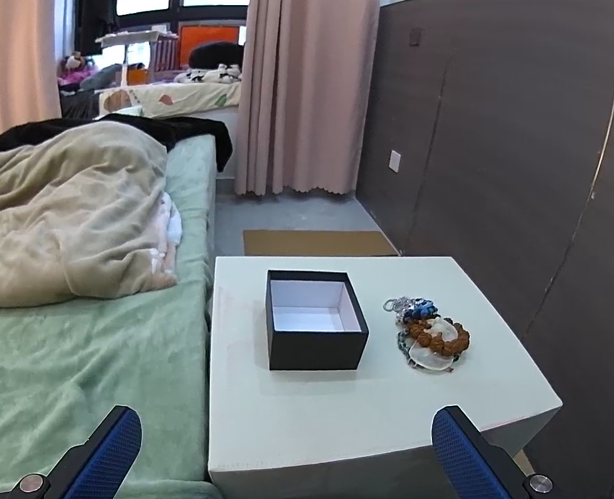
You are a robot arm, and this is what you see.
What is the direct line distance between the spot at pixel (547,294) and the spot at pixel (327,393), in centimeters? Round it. ~74 cm
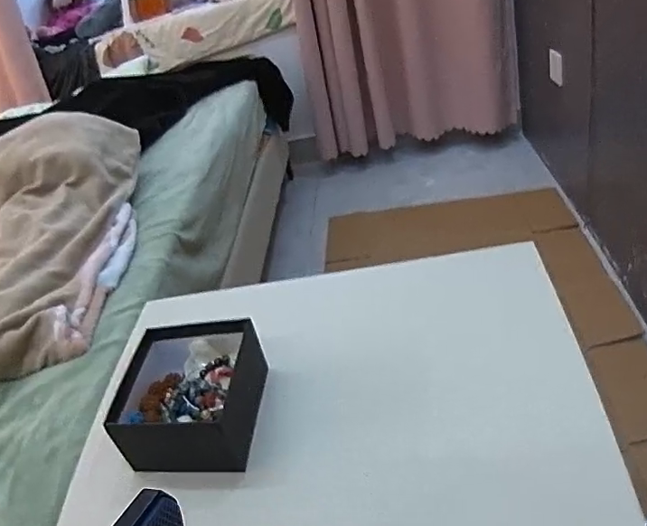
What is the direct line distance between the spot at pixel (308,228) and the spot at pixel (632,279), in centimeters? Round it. ~94 cm
